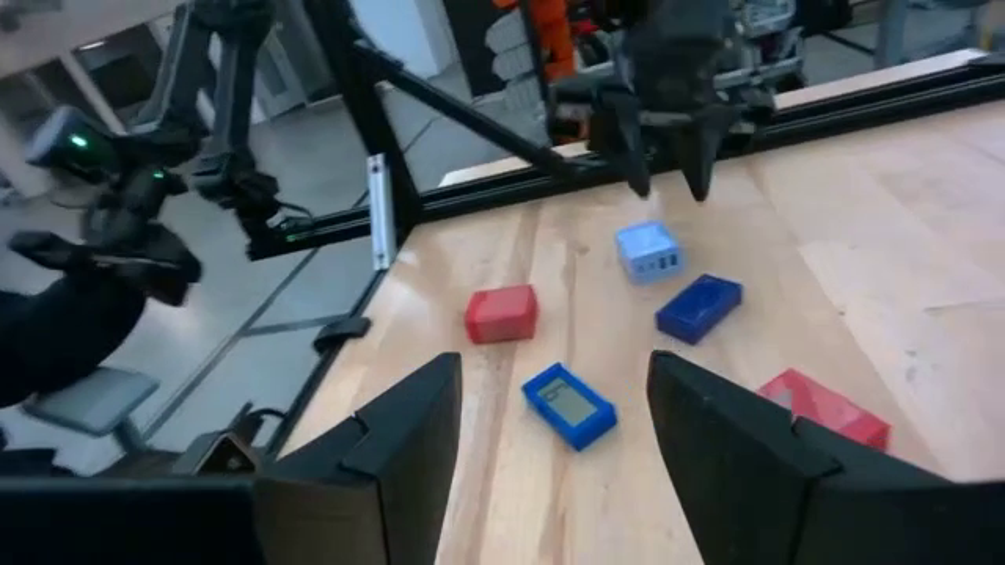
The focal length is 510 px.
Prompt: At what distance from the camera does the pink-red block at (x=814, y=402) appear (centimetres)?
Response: The depth is 26.5 cm.

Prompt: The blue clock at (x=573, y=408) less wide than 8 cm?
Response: yes

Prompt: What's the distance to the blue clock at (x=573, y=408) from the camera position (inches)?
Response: Approximately 13.0 in.

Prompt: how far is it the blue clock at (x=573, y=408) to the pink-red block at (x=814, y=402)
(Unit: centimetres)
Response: Looks like 13.6 cm.

